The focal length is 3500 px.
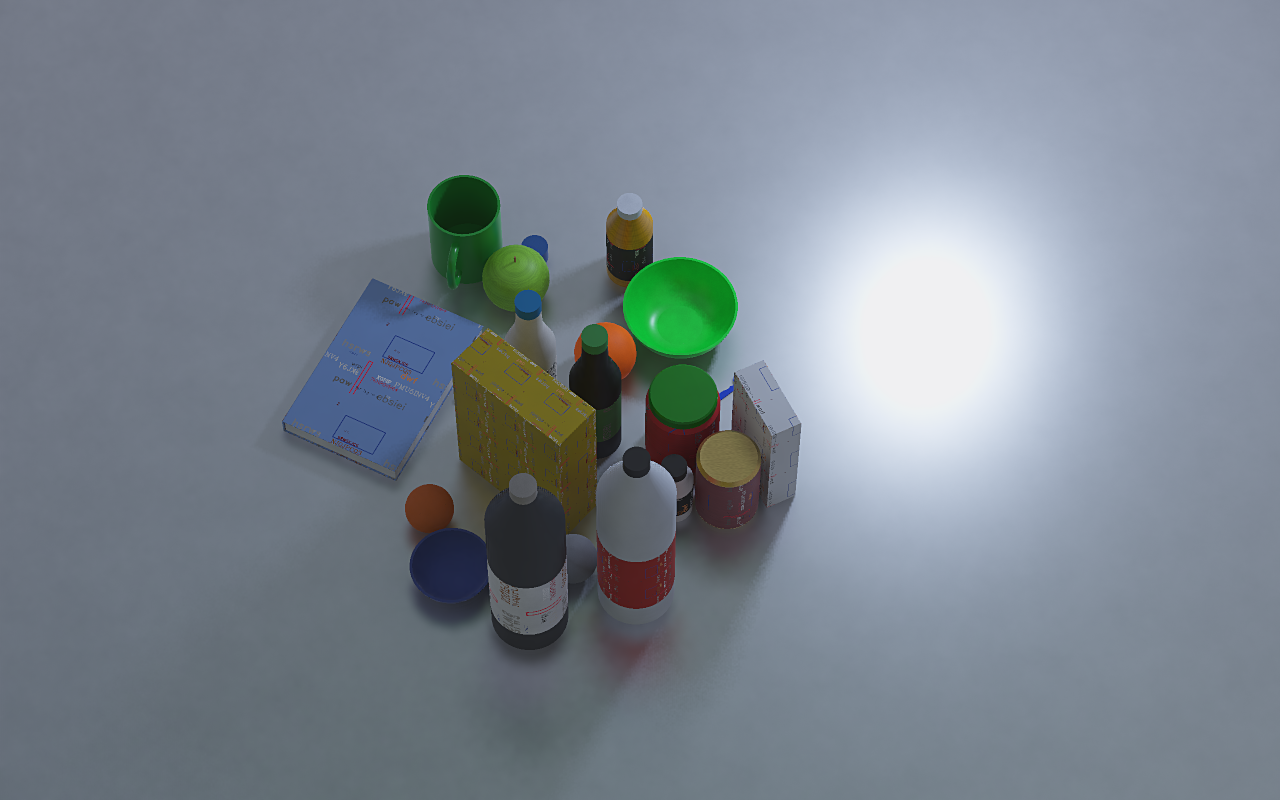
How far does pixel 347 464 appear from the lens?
13.424 feet

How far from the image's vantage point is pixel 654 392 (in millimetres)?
4002

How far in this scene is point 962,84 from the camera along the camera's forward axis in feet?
14.314

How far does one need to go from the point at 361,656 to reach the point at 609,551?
1.073 feet

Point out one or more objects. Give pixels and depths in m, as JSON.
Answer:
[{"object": "box", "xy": [524, 425], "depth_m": 3.878}, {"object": "can", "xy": [727, 479], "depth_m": 3.958}]

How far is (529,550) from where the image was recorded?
376.8 centimetres

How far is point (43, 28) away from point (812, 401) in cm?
109.5

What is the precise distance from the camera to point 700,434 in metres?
4.006

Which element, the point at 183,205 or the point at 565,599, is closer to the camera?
the point at 565,599

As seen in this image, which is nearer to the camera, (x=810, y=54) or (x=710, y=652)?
(x=710, y=652)

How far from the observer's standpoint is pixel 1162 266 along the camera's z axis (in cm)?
423.1

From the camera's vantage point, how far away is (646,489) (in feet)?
12.346

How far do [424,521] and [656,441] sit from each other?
282 millimetres

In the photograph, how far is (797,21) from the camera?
173.63 inches

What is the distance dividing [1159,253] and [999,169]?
0.223m

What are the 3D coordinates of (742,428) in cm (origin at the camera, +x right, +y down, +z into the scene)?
(11.8, 3.3, 402.3)

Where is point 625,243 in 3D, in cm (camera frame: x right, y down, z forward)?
(-1.7, -18.4, 412.8)
